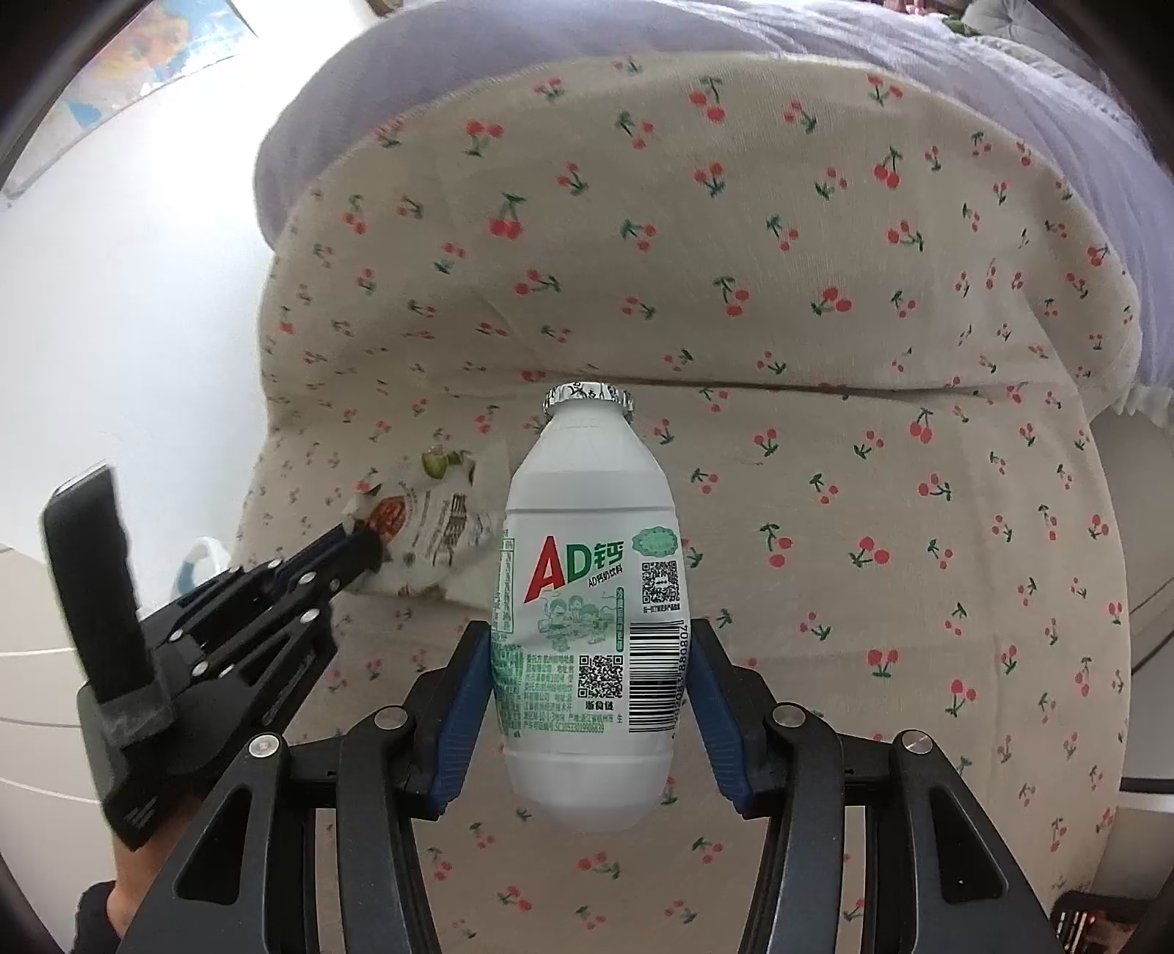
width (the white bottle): 45 mm
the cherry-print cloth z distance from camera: 149 mm
